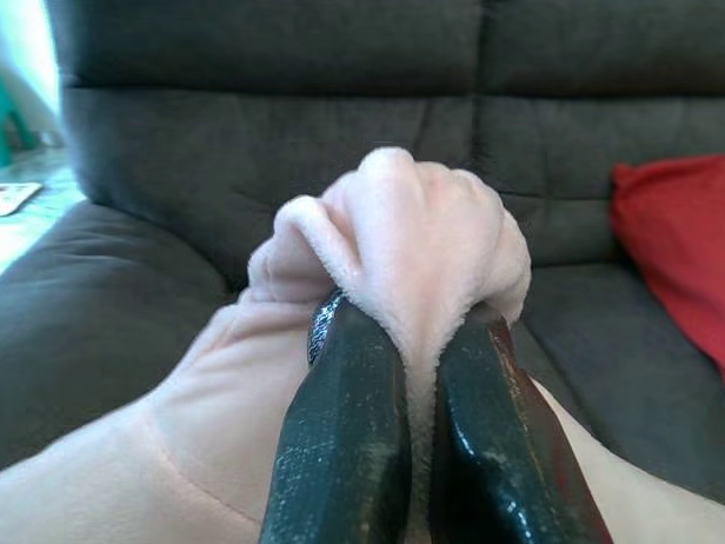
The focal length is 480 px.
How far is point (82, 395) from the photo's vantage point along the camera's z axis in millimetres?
440

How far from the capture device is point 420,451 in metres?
0.066

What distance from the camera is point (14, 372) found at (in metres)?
0.434

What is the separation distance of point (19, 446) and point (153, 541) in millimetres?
381

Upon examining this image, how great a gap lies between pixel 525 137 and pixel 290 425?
90.6 centimetres

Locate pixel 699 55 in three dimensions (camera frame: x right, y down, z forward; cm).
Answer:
(62.5, -40.0, 87.2)

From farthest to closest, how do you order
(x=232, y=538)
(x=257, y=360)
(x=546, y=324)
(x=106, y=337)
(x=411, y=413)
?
(x=546, y=324), (x=106, y=337), (x=257, y=360), (x=232, y=538), (x=411, y=413)

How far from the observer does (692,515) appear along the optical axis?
0.132 meters

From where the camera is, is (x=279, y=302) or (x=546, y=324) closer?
(x=279, y=302)

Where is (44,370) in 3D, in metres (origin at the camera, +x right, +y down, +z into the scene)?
(-0.298, 0.092, 0.445)

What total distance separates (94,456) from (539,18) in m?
0.935

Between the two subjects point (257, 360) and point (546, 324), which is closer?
point (257, 360)

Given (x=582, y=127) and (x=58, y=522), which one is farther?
(x=582, y=127)

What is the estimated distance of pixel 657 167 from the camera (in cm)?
88.4

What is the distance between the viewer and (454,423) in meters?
0.059

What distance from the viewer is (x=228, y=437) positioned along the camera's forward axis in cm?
10.1

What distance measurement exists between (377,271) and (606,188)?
3.145ft

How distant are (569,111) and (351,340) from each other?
951 millimetres

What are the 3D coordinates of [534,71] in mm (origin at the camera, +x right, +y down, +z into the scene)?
(308, -360, 846)

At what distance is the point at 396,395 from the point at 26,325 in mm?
555

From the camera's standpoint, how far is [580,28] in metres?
0.827

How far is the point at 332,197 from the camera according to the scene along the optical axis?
0.102 metres

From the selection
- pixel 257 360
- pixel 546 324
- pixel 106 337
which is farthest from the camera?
pixel 546 324
